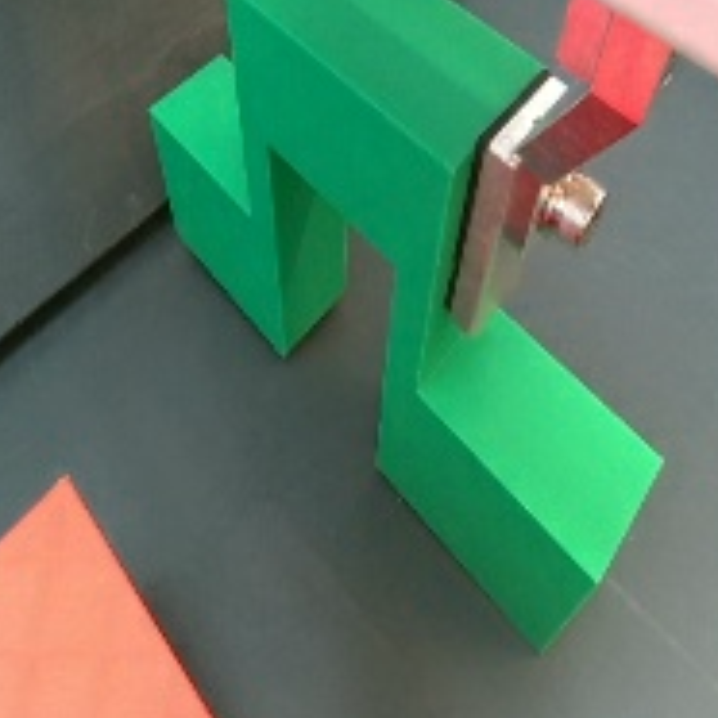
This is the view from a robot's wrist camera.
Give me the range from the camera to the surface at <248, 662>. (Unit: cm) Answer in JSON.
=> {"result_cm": 16.7}
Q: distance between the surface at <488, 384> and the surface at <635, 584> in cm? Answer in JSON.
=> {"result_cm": 6.2}
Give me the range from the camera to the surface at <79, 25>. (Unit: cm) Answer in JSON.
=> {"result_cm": 20.7}
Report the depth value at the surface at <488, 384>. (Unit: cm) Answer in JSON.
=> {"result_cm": 16.5}
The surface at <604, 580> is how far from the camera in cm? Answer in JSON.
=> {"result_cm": 17.8}
